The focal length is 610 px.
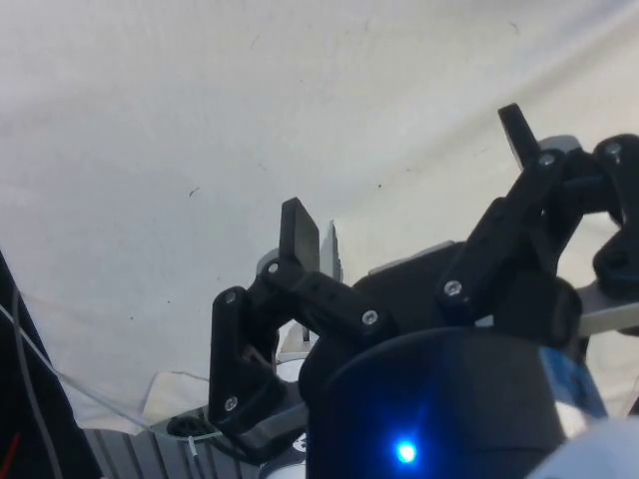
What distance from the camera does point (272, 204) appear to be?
0.661 metres

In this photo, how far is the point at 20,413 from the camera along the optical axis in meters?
1.139

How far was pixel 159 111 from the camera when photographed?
589 mm

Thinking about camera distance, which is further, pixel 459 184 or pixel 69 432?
pixel 69 432

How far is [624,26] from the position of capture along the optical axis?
53.7 cm

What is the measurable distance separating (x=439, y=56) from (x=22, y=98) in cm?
39.2

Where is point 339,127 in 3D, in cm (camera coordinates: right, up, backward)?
(1.8, 12.2, -60.1)

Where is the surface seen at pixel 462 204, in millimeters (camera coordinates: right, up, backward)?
(154, 51, -661)

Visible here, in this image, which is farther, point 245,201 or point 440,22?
point 245,201

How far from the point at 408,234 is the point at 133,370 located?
0.429 meters

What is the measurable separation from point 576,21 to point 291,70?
0.255m

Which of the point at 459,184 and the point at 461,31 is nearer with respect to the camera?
the point at 461,31

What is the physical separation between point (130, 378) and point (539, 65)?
0.648 m

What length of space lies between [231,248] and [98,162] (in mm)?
170

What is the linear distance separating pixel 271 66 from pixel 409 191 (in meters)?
0.197

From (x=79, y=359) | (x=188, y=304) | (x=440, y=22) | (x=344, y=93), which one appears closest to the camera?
(x=440, y=22)

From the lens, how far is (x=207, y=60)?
557mm

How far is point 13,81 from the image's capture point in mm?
569

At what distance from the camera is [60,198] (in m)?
0.654

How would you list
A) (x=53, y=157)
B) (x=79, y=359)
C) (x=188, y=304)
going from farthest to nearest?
(x=79, y=359) → (x=188, y=304) → (x=53, y=157)

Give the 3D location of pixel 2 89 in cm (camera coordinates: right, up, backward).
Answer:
(-29.8, 15.1, -57.3)

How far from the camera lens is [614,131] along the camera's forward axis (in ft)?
1.979

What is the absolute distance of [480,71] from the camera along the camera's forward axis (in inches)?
22.21
